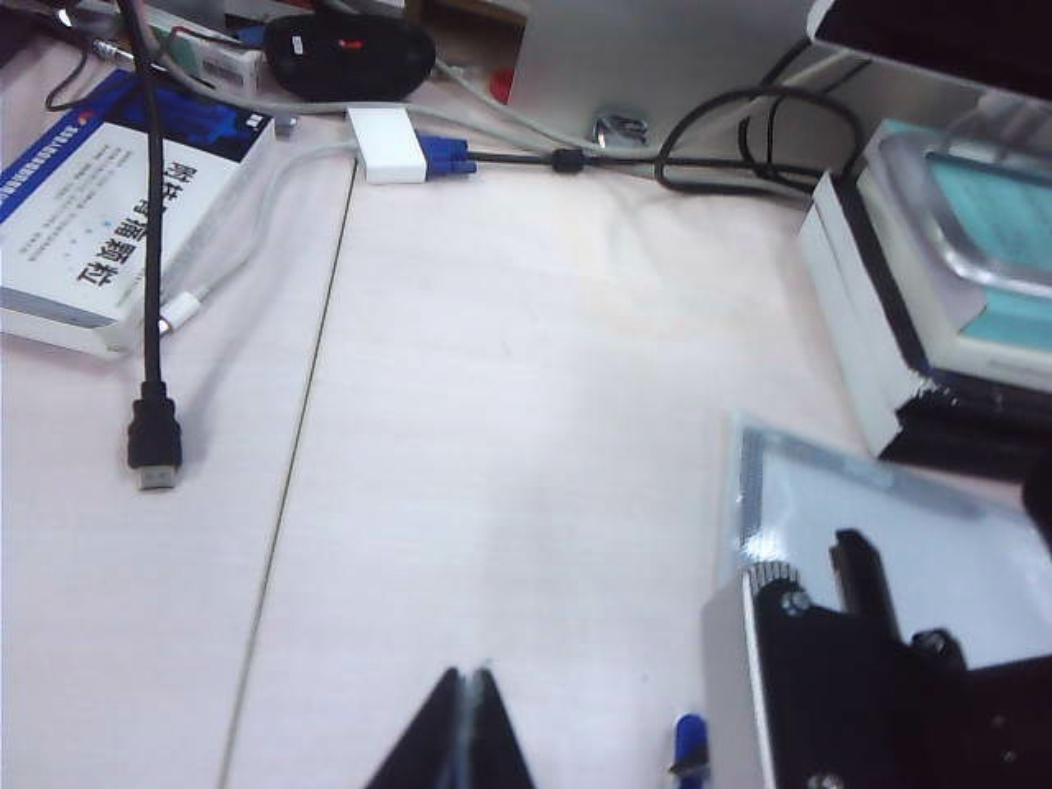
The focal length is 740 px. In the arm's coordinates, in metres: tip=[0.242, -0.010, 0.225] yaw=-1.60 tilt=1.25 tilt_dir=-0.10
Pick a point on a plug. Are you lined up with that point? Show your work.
Plug: at (153, 451)
Going straight down, the gripper lands: below the picture
Error right in the picture ≈ -0.116 m
Error up in the picture ≈ 0.153 m
Picture right, in the arm's axes = (cos(yaw), sin(yaw)) = (cos(-1.60), sin(-1.60)) = (-0.029, -1.000)
Picture up, in the arm's axes = (-sin(yaw), cos(yaw)) = (1.000, -0.029)
Move = error right · picture right + error up · picture up = -0.116 · (-0.029, -1.000) + 0.153 · (1.000, -0.029) = (0.156, 0.112) m
Goal = tip + move = (0.242, -0.010) + (0.156, 0.112) = (0.398, 0.102) m
Distance to move = √(0.156² + 0.112²) = 0.192 m
Lined up (within 0.02 m)? 0.192 ≥ 0.02, so no
